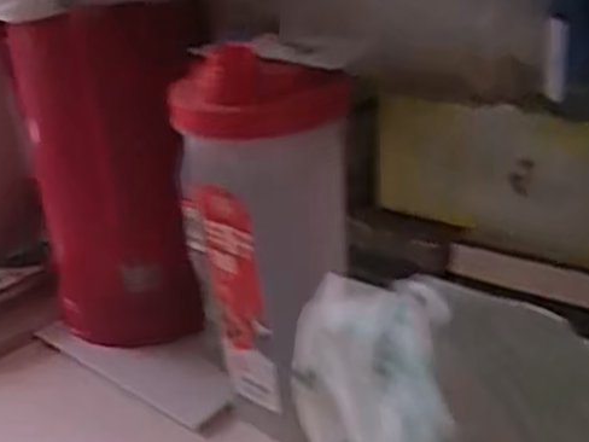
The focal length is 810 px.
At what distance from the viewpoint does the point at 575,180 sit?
45.7 cm

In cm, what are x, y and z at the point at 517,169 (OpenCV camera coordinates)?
(13.0, -3.0, 47.7)

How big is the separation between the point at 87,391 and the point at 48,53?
0.36 meters

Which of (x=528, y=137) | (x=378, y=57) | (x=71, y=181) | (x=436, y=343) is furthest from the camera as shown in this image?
(x=71, y=181)

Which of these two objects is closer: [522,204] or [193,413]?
[522,204]

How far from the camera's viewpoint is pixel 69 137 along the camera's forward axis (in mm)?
1051

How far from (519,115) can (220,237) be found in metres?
0.20

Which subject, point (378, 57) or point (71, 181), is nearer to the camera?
point (378, 57)

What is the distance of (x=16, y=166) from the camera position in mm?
1113

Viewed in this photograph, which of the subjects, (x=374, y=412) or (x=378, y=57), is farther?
(x=378, y=57)

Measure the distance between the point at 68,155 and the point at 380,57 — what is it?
67.9cm

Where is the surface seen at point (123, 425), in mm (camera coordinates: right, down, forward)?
(-137, 164, 648)

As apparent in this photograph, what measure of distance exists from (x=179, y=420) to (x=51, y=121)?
52.0 centimetres

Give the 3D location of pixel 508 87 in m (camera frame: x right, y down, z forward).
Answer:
(0.133, -0.083, 0.506)

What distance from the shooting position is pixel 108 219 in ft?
3.92

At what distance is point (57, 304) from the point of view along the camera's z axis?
0.76 m

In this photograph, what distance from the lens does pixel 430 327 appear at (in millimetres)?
246

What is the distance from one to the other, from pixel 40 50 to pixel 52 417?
37.1 cm

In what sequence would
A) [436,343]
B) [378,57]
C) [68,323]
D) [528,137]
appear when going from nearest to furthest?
[436,343]
[528,137]
[378,57]
[68,323]

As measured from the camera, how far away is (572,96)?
0.44m

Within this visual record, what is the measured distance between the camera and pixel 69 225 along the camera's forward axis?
49.66 inches

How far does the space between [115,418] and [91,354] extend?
7.2 cm

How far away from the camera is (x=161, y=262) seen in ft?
2.33
